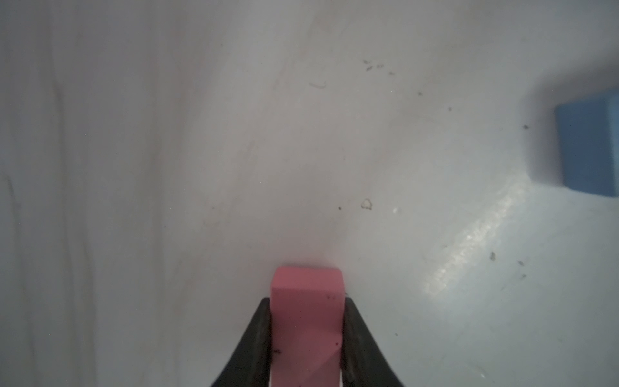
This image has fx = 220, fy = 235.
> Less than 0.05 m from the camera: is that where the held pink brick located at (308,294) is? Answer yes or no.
no
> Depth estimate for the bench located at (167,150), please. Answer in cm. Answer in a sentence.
Looking through the camera, the bench located at (167,150) is about 9.6 cm away.
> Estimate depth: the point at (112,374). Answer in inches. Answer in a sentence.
The point at (112,374) is at a depth of 4.9 in.
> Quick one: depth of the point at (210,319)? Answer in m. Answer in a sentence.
The z-distance from the camera to the point at (210,319) is 0.108 m.
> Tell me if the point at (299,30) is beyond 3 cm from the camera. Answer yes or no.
yes
